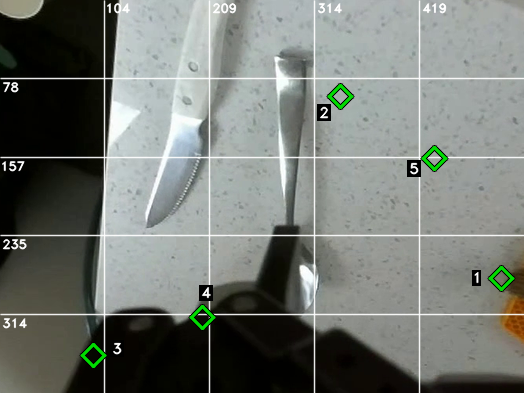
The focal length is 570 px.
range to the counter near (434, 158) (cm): 33.2
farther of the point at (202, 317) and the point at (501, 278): point at (501, 278)
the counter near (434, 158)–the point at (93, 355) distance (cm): 26.8
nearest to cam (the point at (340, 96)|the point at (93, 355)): point at (93, 355)
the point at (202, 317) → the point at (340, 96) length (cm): 22.8
